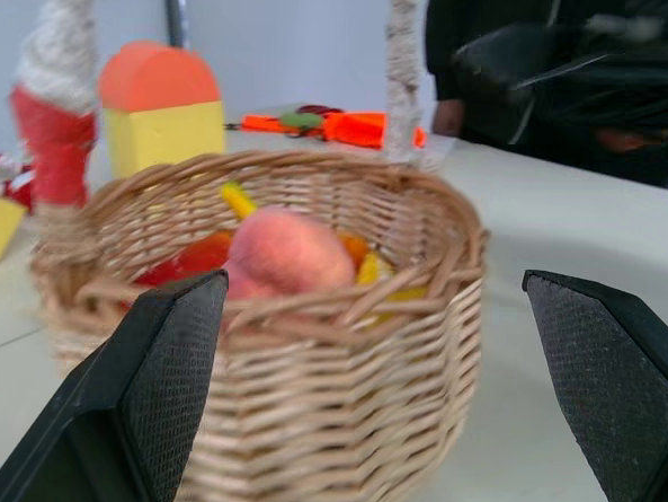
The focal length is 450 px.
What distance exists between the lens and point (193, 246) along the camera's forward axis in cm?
26.9

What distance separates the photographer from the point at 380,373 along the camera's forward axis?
0.462 ft

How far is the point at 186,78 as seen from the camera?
1.376ft

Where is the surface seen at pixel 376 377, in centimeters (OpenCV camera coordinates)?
(1.4, 4.0, 14.1)

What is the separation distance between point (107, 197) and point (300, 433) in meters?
0.161

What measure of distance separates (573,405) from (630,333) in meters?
0.023

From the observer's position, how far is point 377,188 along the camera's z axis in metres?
0.279

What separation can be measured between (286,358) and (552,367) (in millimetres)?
71

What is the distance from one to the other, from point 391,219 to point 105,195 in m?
0.161

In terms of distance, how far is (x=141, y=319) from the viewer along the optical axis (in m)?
0.072

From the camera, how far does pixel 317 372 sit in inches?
5.25

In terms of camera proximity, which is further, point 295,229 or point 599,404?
point 295,229

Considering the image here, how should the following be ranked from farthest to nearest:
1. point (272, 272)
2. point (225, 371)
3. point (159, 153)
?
point (159, 153) → point (272, 272) → point (225, 371)

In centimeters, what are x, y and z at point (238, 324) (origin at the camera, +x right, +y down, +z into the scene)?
(-2.7, 2.1, 12.6)

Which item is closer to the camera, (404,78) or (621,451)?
(621,451)

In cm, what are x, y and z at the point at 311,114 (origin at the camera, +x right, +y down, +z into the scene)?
(-4.0, -24.0, 78.5)

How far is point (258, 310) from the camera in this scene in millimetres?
126

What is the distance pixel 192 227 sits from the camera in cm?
28.3

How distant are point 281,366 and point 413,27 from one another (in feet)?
0.611

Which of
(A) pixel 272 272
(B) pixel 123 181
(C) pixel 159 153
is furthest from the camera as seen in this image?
(C) pixel 159 153

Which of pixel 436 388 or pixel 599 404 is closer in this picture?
pixel 599 404

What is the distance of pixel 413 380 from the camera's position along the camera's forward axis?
151mm
